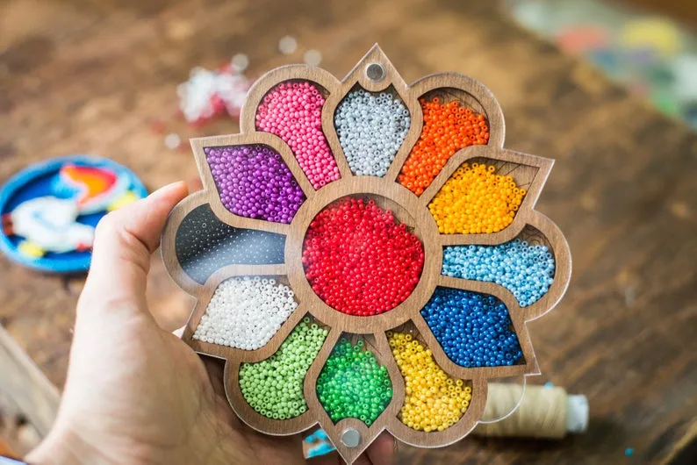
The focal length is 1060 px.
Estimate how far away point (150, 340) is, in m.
0.393
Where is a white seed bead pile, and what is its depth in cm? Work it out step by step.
Position in the image: (246, 312)
Edges: (193, 335), (292, 292)
Size in the image = √((292 − 193)² + (335 − 292)²) = 108 px
Real size ≈ 4.2 cm
Depth = focal length × real size / size in the image = 1060 × 4.2 / 108 = 41.2 cm
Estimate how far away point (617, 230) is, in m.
0.554
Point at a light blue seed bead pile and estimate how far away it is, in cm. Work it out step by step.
Position in the image: (504, 267)
Edges: (443, 257), (553, 275)
Size in the image = √((553 − 443)² + (275 − 257)²) = 111 px
Real size ≈ 4.3 cm
Depth = focal length × real size / size in the image = 1060 × 4.3 / 111 = 41.1 cm
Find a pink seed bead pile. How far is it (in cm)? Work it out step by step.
Position in the image: (299, 128)
Edges: (277, 85), (328, 182)
Size in the image = √((328 − 277)² + (182 − 85)²) = 110 px
Real size ≈ 4.3 cm
Depth = focal length × real size / size in the image = 1060 × 4.3 / 110 = 41.4 cm
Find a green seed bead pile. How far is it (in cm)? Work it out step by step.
Position in the image: (283, 374)
Edges: (257, 412), (316, 325)
Size in the image = √((316 − 257)² + (412 − 325)²) = 105 px
Real size ≈ 4.1 cm
Depth = focal length × real size / size in the image = 1060 × 4.1 / 105 = 41.4 cm
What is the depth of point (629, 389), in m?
0.499
